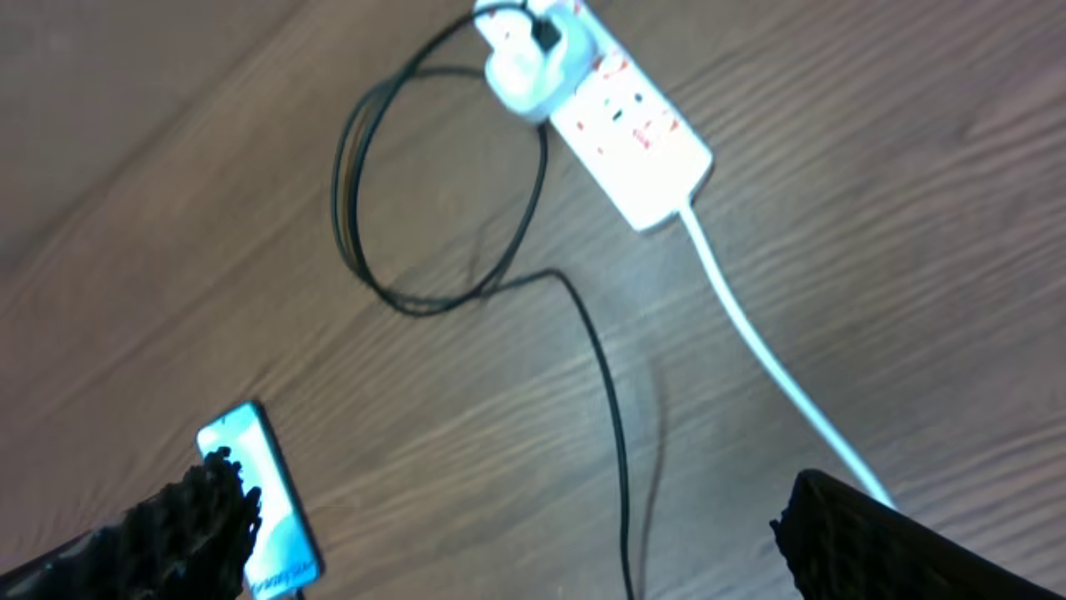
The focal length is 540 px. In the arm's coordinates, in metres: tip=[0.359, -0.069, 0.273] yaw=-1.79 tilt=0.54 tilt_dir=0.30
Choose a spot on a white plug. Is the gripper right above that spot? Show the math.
White plug: pixel (538, 67)
Going straight down, the gripper lands at: (650, 362)
Gap right in the image ≈ -0.062 m
Gap up in the image ≈ 0.184 m
Image right, in the arm's axes = (cos(yaw), sin(yaw)) = (cos(-1.79), sin(-1.79)) = (-0.217, -0.976)
Image up, in the arm's axes = (-sin(yaw), cos(yaw)) = (0.976, -0.217)
Move = gap right · image right + gap up · image up = -0.062 · (-0.217, -0.976) + 0.184 · (0.976, -0.217) = (0.193, 0.021) m
New position = tip + move = (0.359, -0.069) + (0.193, 0.021) = (0.552, -0.048) m
Length of the move = √(0.193² + 0.021²) = 0.194 m
Lined up (within 0.02 m)? 0.194 ≥ 0.02, so no
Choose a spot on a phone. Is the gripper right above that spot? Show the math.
Phone: pixel (283, 567)
Going straight down, the gripper lands at: (650, 362)
Gap right in the image ≈ -0.294 m
Gap up in the image ≈ -0.177 m
Image right, in the arm's axes = (cos(yaw), sin(yaw)) = (cos(-1.79), sin(-1.79)) = (-0.217, -0.976)
Image up, in the arm's axes = (-sin(yaw), cos(yaw)) = (0.976, -0.217)
Move = gap right · image right + gap up · image up = -0.294 · (-0.217, -0.976) + (-0.177) · (0.976, -0.217) = (-0.109, 0.325) m
New position = tip + move = (0.359, -0.069) + (-0.109, 0.325) = (0.250, 0.256) m
Length of the move = √((-0.109)² + 0.325²) = 0.343 m
Lined up (within 0.02 m)? 0.343 ≥ 0.02, so no
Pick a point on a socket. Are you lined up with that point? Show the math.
Socket: pixel (638, 147)
Going straight down, the gripper lands at: (650, 362)
Gap right in the image ≈ -0.004 m
Gap up in the image ≈ 0.138 m
Image right, in the arm's axes = (cos(yaw), sin(yaw)) = (cos(-1.79), sin(-1.79)) = (-0.217, -0.976)
Image up, in the arm's axes = (-sin(yaw), cos(yaw)) = (0.976, -0.217)
Move = gap right · image right + gap up · image up = -0.004 · (-0.217, -0.976) + 0.138 · (0.976, -0.217) = (0.136, -0.026) m
New position = tip + move = (0.359, -0.069) + (0.136, -0.026) = (0.495, -0.095) m
Length of the move = √(0.136² + (-0.026)²) = 0.138 m
Lined up (within 0.02 m)? 0.138 ≥ 0.02, so no
